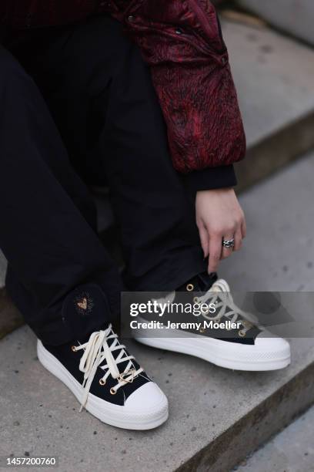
1. How far is the black ribbed jacket cuff @ [211, 178] away from the black platform sneaker @ [224, 340]?
A. 1.7ft B. 0.9ft
B. 0.9ft
2. Let me know whether the black platform sneaker @ [224, 340] exceeds 0.33ft in width.
A. No B. Yes
B. Yes
3. Now find how far the white rubber sole @ [221, 349] is from the white toe cap @ [147, 399].
A. 0.3ft B. 0.5ft C. 0.1ft D. 1.0ft
B. 0.5ft
